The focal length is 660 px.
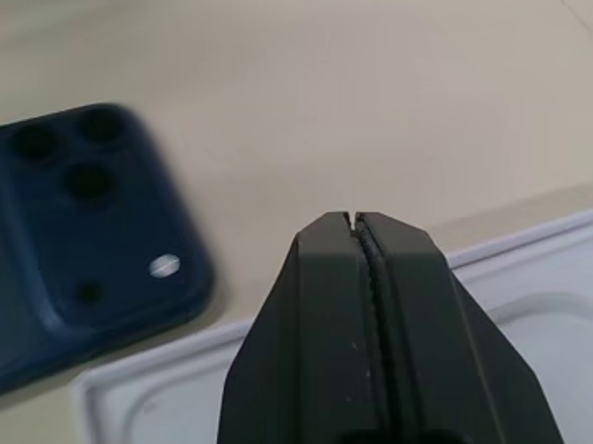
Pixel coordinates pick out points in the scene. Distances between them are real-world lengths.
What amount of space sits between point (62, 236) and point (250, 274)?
51mm

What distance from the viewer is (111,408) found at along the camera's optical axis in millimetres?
153

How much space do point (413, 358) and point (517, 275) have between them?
13.6 cm

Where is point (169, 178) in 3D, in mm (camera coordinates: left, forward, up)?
(38, 195, 13)

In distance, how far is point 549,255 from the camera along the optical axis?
196 mm

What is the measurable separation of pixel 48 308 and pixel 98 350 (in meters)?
0.016

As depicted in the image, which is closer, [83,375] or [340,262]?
[340,262]

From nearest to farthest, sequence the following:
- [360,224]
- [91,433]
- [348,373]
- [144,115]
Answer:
[348,373], [360,224], [91,433], [144,115]

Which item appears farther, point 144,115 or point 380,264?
point 144,115

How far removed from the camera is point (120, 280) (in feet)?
0.544

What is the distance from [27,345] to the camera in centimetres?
15.4

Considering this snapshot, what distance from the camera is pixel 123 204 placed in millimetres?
177

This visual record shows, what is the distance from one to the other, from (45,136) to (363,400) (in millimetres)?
149

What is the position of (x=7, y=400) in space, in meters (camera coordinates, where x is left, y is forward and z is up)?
(0.067, 0.151, -0.041)

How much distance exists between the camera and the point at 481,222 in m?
0.200

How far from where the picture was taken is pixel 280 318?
0.236ft

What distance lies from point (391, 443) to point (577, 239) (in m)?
0.161

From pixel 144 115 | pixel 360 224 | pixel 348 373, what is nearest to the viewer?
pixel 348 373

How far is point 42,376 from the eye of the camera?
0.154 meters

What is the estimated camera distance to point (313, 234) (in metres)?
0.086

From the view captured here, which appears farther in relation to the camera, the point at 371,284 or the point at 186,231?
the point at 186,231

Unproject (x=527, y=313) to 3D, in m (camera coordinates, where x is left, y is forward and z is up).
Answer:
(-0.064, 0.183, -0.026)
